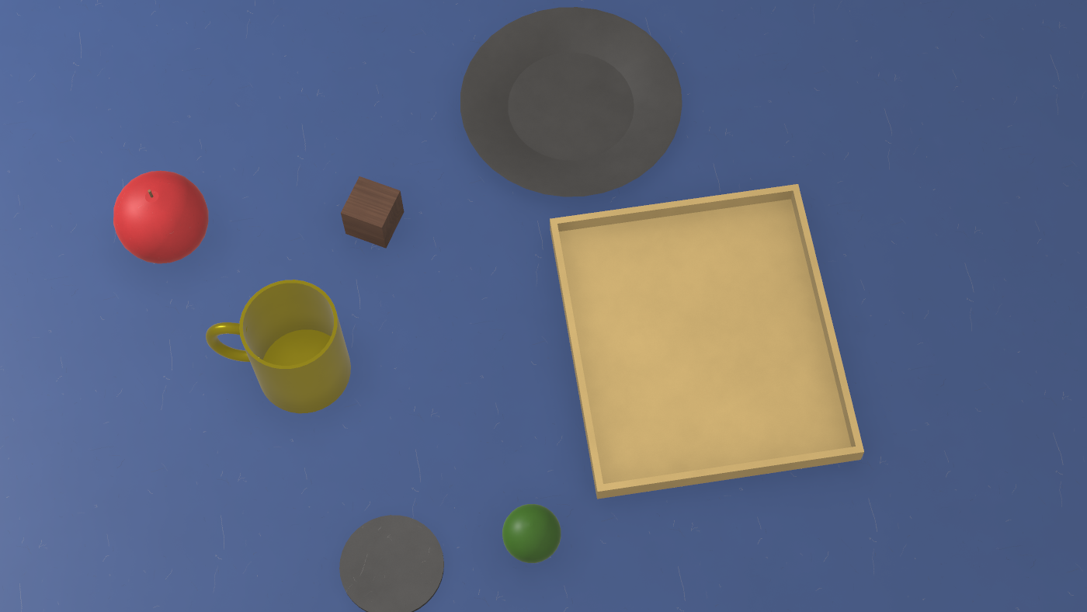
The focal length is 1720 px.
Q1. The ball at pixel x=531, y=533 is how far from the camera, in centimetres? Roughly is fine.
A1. 142 cm

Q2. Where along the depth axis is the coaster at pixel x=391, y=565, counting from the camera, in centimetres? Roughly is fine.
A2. 145 cm

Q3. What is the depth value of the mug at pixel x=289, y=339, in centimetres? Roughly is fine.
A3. 154 cm

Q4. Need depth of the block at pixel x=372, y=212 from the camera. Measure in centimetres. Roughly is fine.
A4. 155 cm

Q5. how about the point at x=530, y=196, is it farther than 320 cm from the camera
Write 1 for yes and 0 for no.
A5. 0

